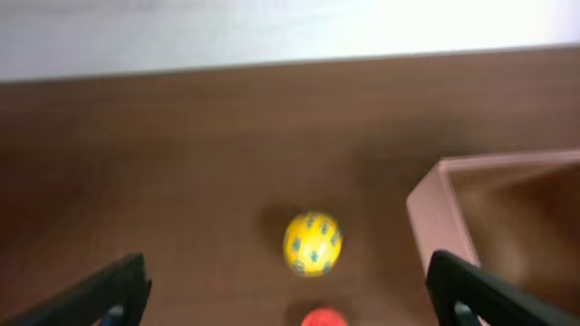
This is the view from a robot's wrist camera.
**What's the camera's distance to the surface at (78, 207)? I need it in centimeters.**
41.2 cm from the camera.

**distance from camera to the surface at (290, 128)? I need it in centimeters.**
I'd estimate 47.2 cm.

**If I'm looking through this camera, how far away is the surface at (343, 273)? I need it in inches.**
14.2 in or so.

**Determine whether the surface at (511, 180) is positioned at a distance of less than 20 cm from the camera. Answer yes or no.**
no

